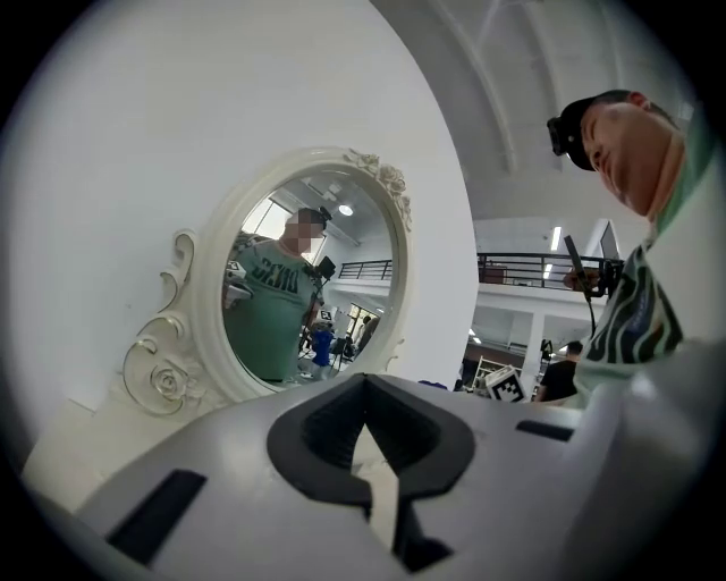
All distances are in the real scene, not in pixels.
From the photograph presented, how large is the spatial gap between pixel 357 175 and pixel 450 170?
3.185 ft

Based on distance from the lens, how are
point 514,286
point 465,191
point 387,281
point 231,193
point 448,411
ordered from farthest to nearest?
point 514,286
point 465,191
point 387,281
point 231,193
point 448,411

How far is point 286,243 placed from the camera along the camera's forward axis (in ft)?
1.087

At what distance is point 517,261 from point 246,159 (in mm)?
4973

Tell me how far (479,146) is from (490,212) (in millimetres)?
1836

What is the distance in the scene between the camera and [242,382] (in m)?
0.245

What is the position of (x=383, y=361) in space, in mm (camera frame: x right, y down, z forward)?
(62, 217, 499)

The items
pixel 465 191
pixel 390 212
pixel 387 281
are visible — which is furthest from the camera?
pixel 465 191

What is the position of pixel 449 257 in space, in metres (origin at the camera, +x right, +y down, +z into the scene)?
(0.494, -0.192, 0.915)

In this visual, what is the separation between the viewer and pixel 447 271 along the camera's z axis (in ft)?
2.947

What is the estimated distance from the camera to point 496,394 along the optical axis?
0.281 m

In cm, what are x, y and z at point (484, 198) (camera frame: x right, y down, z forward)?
(331.5, -253.4, 378.4)

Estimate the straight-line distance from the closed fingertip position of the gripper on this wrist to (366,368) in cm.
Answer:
39.3

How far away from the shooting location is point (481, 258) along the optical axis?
3.674 meters

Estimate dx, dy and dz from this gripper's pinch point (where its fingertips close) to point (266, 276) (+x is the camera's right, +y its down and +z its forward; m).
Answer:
(-0.193, -0.080, 0.189)

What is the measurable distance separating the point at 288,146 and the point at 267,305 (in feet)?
1.139

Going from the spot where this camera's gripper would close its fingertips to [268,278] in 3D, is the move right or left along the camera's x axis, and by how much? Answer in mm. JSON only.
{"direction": "left", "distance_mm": 190}

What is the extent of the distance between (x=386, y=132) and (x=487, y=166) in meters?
4.747

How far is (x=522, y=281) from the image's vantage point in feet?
10.191

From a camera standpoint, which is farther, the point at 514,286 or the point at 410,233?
the point at 514,286

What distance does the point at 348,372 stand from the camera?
1.518 feet

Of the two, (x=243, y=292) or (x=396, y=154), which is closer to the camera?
(x=243, y=292)

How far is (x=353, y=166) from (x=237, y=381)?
518mm

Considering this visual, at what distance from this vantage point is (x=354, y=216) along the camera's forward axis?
0.461 metres

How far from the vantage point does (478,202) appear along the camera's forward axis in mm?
3986

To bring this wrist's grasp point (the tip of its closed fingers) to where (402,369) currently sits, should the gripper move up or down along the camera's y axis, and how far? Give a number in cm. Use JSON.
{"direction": "down", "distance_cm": 24.6}

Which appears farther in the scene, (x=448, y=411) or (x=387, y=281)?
(x=387, y=281)
